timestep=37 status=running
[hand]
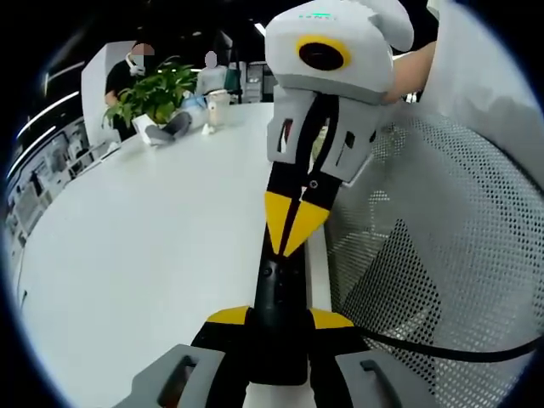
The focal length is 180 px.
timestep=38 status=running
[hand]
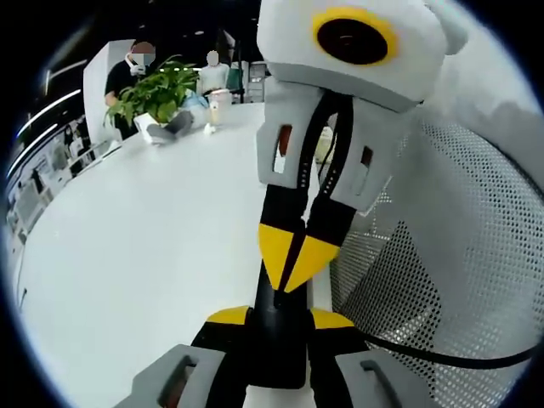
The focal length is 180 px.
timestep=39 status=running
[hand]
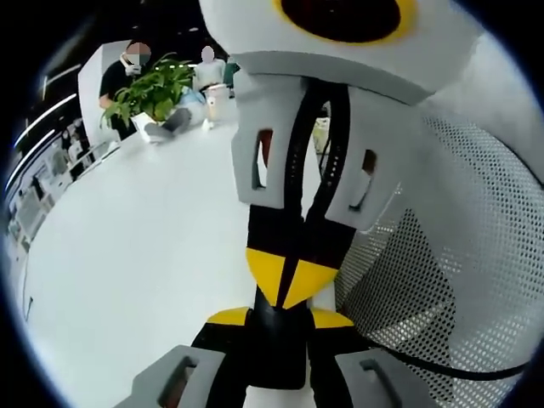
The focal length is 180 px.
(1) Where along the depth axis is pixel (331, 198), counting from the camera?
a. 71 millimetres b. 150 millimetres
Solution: a. 71 millimetres
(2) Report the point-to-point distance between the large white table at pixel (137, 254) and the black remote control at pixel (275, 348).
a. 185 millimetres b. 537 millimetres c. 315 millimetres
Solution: a. 185 millimetres
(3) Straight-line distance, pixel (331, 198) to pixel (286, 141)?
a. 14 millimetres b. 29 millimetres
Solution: b. 29 millimetres
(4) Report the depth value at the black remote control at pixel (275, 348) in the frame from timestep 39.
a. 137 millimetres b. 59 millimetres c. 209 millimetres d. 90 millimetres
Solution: d. 90 millimetres
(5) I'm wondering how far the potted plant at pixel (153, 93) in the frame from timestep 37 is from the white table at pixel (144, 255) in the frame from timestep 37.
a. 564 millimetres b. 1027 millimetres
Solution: a. 564 millimetres
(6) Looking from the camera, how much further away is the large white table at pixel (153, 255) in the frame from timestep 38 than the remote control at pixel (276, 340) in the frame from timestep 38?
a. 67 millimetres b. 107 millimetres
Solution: a. 67 millimetres
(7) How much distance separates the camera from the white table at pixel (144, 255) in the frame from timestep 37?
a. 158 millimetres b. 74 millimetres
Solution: a. 158 millimetres
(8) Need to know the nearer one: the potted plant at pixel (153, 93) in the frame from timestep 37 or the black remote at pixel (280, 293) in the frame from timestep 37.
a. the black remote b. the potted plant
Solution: a. the black remote
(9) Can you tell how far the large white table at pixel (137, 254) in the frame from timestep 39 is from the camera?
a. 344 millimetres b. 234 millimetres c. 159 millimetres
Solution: c. 159 millimetres
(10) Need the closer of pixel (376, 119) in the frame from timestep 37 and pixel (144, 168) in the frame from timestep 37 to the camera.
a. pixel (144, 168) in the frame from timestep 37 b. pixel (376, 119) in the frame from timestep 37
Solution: b. pixel (376, 119) in the frame from timestep 37
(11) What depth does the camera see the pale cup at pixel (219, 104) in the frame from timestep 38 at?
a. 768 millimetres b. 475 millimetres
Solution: b. 475 millimetres
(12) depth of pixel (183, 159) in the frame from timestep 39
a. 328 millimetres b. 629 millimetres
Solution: a. 328 millimetres
